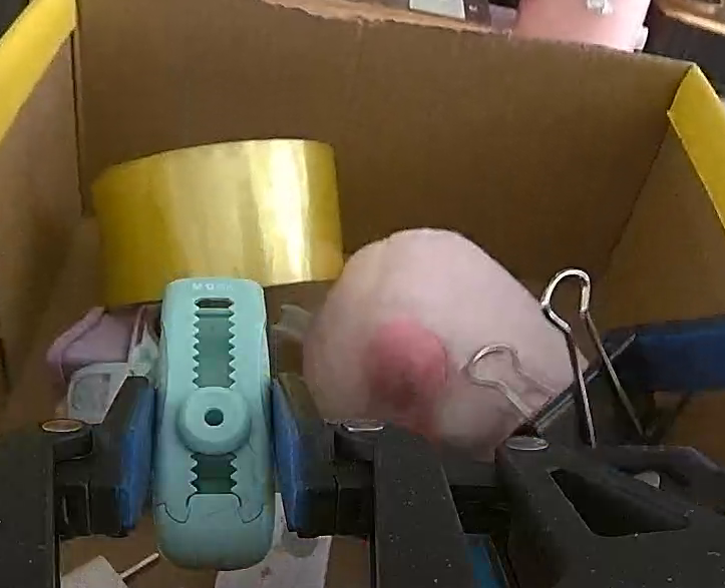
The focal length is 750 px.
camera depth of the pink plush at pixel [427, 343]:
19.0 centimeters.
the spot at [255, 468] distance from lens:
12.7 centimeters.
depth reading for the teal correction-tape dispenser at pixel [215, 424]:
12.8 centimeters.
depth reading for the yellow tape roll at pixel [218, 211]:
20.3 centimeters.
